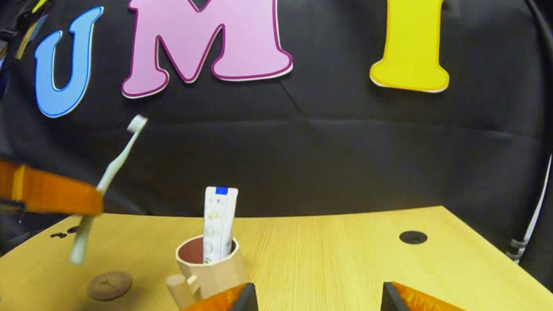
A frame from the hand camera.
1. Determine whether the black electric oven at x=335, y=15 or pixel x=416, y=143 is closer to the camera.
Not in frame
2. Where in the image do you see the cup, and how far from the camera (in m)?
x=208, y=267, 0.239 m
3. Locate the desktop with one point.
x=322, y=262
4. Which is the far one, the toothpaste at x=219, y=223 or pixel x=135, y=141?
Pixel x=135, y=141
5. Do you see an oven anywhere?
No
